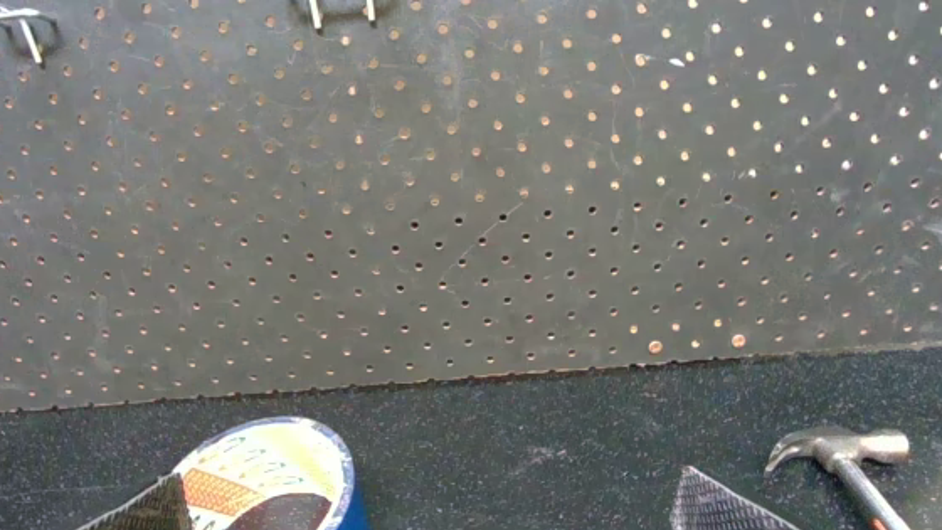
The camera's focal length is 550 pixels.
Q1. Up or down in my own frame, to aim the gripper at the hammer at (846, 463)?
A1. down

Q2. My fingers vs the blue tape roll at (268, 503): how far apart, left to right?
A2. left by 0.087m

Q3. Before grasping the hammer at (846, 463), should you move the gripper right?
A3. yep

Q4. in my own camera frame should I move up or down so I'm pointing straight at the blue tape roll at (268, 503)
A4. down

